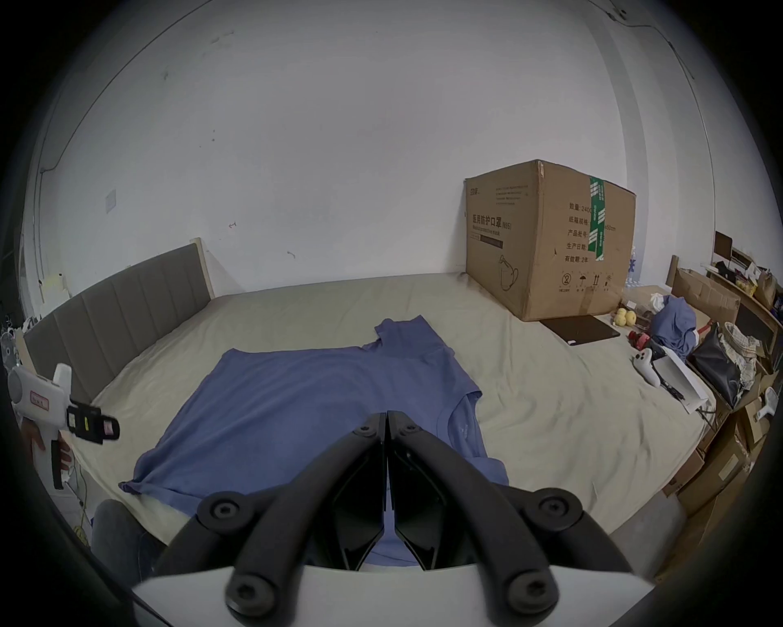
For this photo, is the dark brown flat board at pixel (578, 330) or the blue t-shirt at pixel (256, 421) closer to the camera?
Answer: The blue t-shirt
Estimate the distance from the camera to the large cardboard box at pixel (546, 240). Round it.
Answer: 0.56 meters
